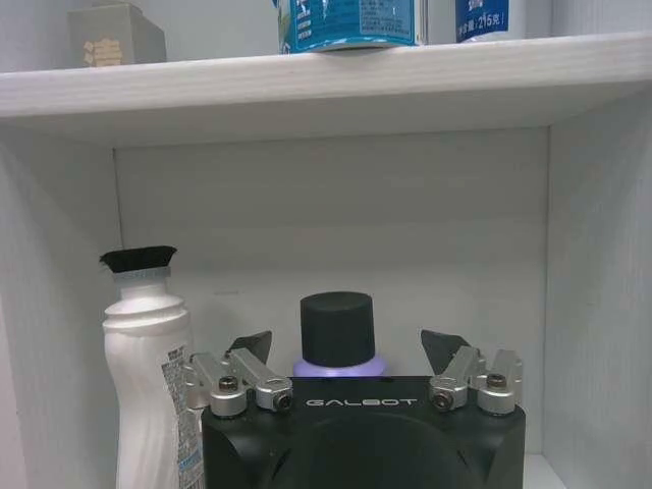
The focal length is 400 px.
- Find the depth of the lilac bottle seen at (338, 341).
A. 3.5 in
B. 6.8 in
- B.
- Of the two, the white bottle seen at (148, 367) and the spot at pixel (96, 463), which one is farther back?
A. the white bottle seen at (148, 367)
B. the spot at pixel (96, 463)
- B.
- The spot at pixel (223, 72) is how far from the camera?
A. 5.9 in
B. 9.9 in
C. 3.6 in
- A.
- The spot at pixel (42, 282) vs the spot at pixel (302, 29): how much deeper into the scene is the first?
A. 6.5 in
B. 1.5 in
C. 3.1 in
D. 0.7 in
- B.
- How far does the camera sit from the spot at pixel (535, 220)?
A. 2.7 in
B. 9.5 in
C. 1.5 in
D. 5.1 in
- B.
